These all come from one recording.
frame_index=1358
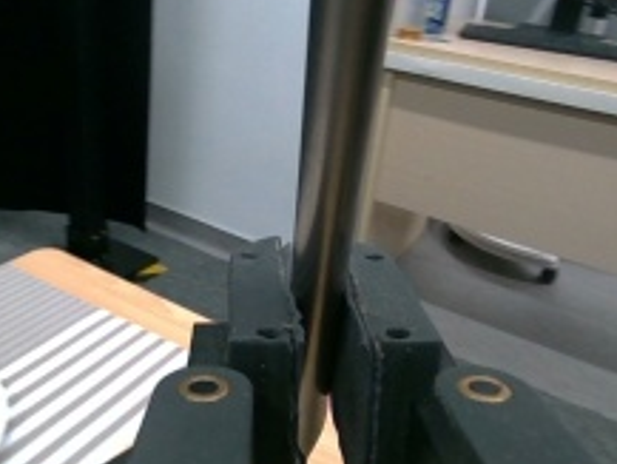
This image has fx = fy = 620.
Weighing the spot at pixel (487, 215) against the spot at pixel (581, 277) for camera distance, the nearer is the spot at pixel (487, 215).
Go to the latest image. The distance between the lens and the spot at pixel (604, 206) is 141 centimetres.
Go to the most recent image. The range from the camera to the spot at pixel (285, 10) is 157 centimetres.
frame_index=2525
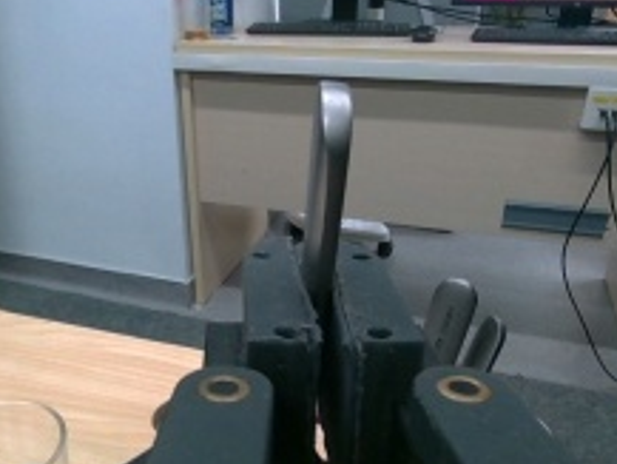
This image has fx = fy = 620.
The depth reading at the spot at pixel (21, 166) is 174 centimetres.
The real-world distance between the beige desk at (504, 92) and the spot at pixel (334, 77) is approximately 37 centimetres.
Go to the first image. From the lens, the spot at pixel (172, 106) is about 187 centimetres away.
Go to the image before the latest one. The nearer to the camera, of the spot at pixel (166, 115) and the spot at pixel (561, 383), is the spot at pixel (561, 383).
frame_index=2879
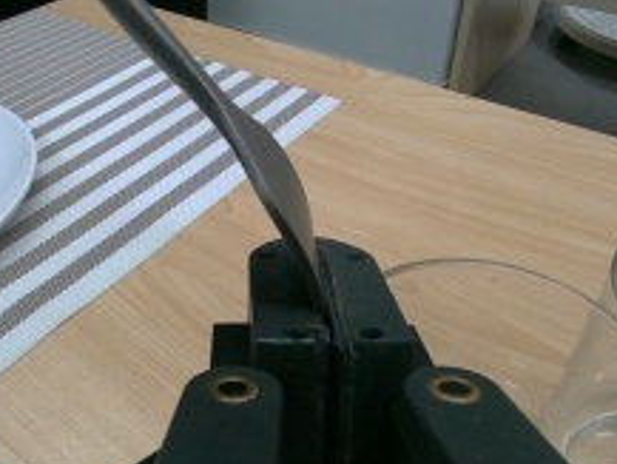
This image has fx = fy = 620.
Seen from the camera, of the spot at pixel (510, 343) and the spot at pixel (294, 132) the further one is the spot at pixel (294, 132).
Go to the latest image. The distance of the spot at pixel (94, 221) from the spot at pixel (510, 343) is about 21 centimetres.
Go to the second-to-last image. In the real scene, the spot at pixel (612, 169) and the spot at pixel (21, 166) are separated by 152 centimetres, point to point.
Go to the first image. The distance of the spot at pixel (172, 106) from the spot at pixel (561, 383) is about 132 centimetres.
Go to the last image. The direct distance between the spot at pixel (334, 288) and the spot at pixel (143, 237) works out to 22 centimetres.
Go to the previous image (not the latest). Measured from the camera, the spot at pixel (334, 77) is 144 centimetres away.
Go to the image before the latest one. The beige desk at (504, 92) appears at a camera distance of 135 centimetres.
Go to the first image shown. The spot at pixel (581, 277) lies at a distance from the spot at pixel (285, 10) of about 128 centimetres.
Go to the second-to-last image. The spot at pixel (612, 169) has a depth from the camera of 135 centimetres.
